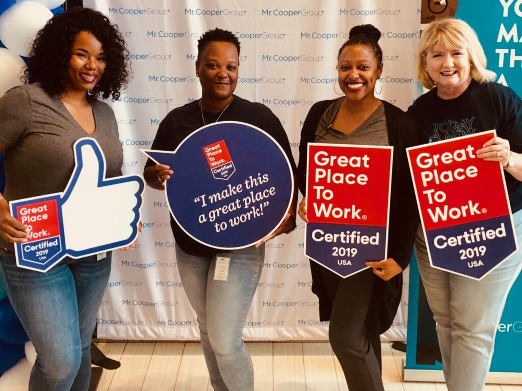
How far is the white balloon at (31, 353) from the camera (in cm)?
225.2
